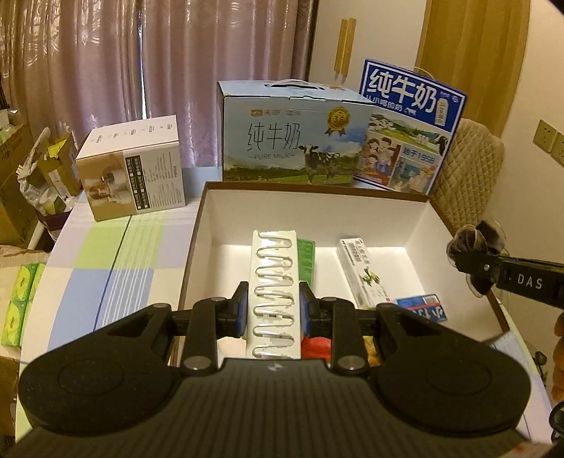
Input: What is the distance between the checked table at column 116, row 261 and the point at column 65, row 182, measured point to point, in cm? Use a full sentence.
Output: A string stretched from the checked table at column 116, row 261 to the point at column 65, row 182 would measure 66.3 centimetres.
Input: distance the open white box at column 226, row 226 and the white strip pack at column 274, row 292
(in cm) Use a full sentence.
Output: From the open white box at column 226, row 226 to the white strip pack at column 274, row 292 it is 25.6 centimetres.
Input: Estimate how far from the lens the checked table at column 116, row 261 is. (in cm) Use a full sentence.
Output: From where the picture was taken, the checked table at column 116, row 261 is about 35.7 centimetres away.
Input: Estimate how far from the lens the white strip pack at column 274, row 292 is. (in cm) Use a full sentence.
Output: Relative to the camera, the white strip pack at column 274, row 292 sits at a depth of 13.8 centimetres.
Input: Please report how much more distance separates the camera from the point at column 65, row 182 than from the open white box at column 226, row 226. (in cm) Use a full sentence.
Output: The additional distance from the camera to the point at column 65, row 182, beyond the open white box at column 226, row 226, is 33.9 centimetres.
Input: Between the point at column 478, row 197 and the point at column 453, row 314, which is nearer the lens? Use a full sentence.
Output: Between the point at column 453, row 314 and the point at column 478, row 197, the one closer to the camera is the point at column 453, row 314.
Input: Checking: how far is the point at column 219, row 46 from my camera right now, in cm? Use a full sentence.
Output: Relative to the camera, the point at column 219, row 46 sits at a depth of 106.8 centimetres.
